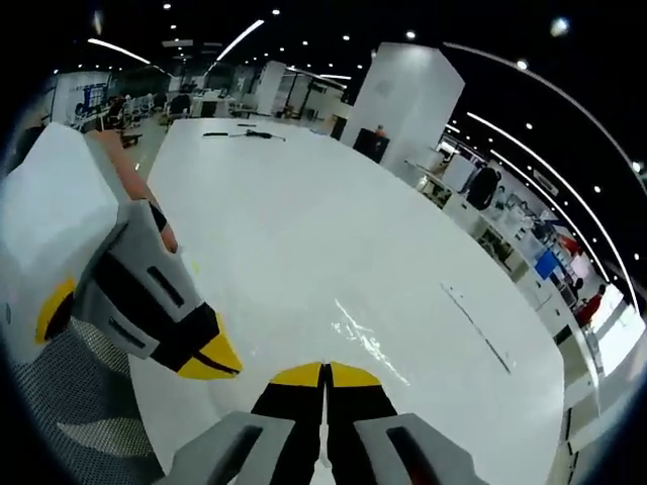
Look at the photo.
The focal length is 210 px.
what's the gap in depth from the spot at (180, 408) to the spot at (284, 133)
(Unit: millimeters)
Answer: 967 mm
Guess how far the spot at (192, 209) is from the lens. (Unit: millimeters)
Answer: 351 mm
Is the spot at (266, 86) or is the spot at (395, 178) the farther one from the camera?
Answer: the spot at (266, 86)
What is the distance between the camera and the spot at (205, 96) (millimeters)?
Answer: 3287 mm
Report the depth value at the spot at (435, 156). (Unit: millimeters)
Answer: 1914 mm
Could you tell me how far apart the spot at (266, 86) and the spot at (435, 156) really are (millimeters)?
Answer: 5043 mm
